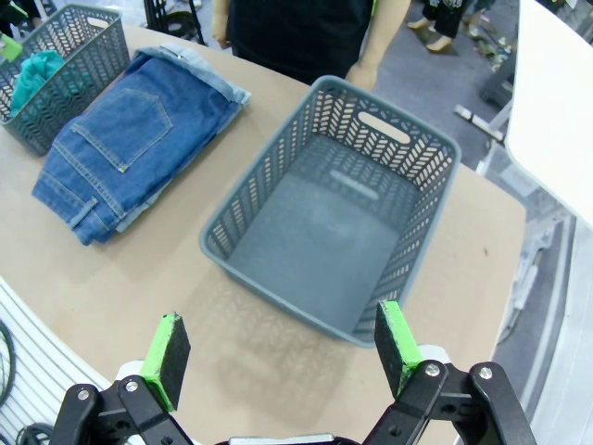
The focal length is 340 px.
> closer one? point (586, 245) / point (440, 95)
In the comparison between point (586, 245) and point (440, 95), the closer to the camera is point (586, 245).
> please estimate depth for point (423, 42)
The camera is separated from point (423, 42) by 2.00m.
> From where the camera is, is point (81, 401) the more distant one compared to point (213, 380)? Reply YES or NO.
NO
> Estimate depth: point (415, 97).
From where the picture was taken, point (415, 97) is about 1.79m away.
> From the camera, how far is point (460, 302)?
The camera depth at point (460, 302) is 0.47m.
